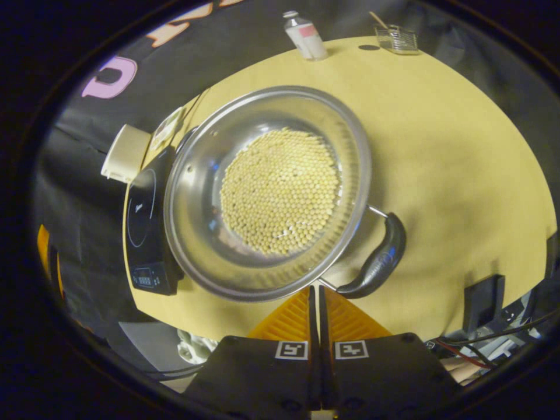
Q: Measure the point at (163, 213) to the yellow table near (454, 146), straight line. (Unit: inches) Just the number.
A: 19.3
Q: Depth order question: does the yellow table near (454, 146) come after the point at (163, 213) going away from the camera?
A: nope
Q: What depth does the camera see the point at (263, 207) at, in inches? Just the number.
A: 10.0
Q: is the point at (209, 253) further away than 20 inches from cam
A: nope
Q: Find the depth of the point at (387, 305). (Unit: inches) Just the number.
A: 6.4
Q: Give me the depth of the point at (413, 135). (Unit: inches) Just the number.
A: 7.0
